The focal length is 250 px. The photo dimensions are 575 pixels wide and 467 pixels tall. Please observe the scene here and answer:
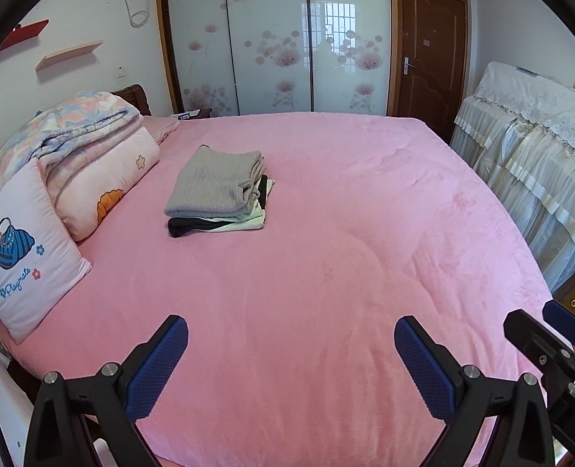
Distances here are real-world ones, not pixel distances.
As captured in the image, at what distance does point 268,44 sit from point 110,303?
2.29 meters

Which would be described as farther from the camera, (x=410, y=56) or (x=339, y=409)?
(x=410, y=56)

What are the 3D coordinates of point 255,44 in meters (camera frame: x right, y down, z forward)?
(-0.292, -1.749, 1.758)

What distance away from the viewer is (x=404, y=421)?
0.28m

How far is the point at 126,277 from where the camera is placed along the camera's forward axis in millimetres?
554

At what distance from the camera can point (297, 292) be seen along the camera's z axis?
1.718ft

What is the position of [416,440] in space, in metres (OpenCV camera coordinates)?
(0.209, 0.329, 0.247)

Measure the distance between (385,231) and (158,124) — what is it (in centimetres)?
158.1

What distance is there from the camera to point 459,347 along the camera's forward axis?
0.36 metres

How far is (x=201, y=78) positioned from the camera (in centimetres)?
204.4

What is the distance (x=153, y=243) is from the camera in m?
0.66

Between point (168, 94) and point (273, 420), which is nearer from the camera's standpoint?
point (273, 420)

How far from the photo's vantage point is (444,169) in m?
0.89

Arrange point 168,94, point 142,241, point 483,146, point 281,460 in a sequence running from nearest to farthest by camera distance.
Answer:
point 281,460 → point 142,241 → point 483,146 → point 168,94

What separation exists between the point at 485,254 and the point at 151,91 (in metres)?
2.43

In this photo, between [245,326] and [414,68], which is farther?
[414,68]

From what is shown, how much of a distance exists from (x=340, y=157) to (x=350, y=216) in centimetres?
45.0

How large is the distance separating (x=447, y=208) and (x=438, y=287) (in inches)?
13.57

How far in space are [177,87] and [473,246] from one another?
105.92 inches

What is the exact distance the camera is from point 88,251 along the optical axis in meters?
0.64

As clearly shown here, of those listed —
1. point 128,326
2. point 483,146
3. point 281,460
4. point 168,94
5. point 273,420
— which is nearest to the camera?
point 281,460

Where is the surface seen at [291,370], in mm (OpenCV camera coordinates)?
(7, 241, 386)

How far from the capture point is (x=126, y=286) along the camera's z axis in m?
0.53
